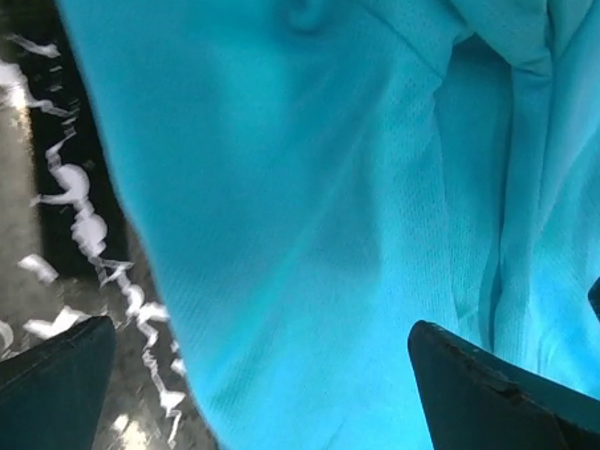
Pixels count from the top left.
[request] The spot at pixel (191,380) — depth?
[reply] Around 6.8 in
[request] The spot at pixel (16,333) — depth?
[reply] Around 6.2 in
[request] The spot at pixel (331,169) — depth?
[reply] Around 6.1 in
[request] The spot at pixel (454,221) — depth?
[reply] Around 6.8 in
